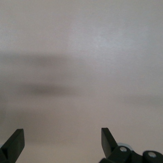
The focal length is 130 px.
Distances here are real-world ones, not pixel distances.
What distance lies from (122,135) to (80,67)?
269 millimetres

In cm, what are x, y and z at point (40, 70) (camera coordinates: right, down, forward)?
(-12.4, -3.2, 38.7)

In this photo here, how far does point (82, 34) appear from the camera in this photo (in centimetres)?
37.1

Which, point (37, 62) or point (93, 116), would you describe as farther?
point (93, 116)

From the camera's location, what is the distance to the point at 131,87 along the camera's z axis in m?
0.411

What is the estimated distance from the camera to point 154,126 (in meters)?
0.444

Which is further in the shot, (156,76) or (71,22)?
(156,76)

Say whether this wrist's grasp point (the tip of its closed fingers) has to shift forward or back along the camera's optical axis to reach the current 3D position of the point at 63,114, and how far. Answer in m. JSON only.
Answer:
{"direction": "forward", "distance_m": 0.259}

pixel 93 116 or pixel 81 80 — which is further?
pixel 93 116

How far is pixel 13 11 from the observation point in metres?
0.348

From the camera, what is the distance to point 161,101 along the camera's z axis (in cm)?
42.5

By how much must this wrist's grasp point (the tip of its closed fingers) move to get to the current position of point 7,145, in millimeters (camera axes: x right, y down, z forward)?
(-41, -4, -53)

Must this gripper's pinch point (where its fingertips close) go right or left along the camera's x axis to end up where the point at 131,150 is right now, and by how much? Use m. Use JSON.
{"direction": "right", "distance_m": 0.063}

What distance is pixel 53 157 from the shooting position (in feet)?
1.493

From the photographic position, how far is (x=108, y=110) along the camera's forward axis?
42.4cm

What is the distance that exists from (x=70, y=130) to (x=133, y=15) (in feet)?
1.293

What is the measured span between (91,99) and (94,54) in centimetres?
13.7

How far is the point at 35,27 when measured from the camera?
36.0cm

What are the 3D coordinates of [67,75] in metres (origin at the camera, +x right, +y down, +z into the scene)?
(-0.044, -0.018, 0.394)

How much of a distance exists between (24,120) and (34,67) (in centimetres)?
18.1

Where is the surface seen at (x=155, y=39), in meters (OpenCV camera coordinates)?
(0.207, -0.118, 0.383)

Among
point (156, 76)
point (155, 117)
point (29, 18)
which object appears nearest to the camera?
point (29, 18)

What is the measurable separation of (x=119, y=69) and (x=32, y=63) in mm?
257

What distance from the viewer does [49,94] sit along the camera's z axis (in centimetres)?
40.5

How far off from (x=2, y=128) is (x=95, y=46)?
407mm

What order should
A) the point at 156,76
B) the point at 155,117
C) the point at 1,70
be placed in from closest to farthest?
the point at 1,70 < the point at 156,76 < the point at 155,117

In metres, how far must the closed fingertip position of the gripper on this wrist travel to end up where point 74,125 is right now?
0.281
